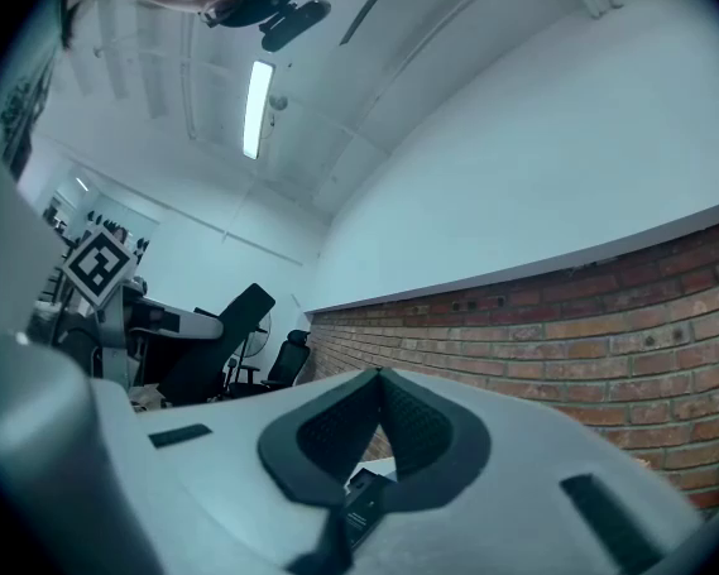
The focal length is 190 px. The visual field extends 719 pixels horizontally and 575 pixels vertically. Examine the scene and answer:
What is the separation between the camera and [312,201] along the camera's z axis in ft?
9.868

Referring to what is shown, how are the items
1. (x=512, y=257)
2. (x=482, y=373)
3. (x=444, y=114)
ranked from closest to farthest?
(x=512, y=257), (x=482, y=373), (x=444, y=114)

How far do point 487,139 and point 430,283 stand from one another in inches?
29.97

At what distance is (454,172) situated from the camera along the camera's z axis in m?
0.799

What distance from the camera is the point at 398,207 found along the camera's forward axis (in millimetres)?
1205

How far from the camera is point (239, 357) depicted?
2.174 metres

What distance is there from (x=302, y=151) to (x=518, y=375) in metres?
2.971

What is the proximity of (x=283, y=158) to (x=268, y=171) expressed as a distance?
0.449m

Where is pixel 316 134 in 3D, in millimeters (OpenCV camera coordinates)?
(-554, -1819, 1882)

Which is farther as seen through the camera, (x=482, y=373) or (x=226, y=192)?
(x=226, y=192)

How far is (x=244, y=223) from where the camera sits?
8.499ft

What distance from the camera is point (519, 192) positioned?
1.517 ft

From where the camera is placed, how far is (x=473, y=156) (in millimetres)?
699

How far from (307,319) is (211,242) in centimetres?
178.0

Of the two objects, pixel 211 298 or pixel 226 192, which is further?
pixel 226 192

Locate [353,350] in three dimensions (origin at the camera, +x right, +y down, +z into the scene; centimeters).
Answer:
(-5.1, 47.2, 139.5)

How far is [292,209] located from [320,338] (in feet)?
7.131

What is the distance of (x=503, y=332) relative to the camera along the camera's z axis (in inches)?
20.91

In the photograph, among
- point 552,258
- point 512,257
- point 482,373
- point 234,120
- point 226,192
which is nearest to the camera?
point 552,258

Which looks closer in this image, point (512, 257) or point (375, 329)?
point (512, 257)

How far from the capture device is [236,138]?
217.0 cm

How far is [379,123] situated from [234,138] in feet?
7.641

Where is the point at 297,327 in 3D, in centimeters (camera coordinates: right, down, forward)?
(-89.7, 58.7, 269.9)
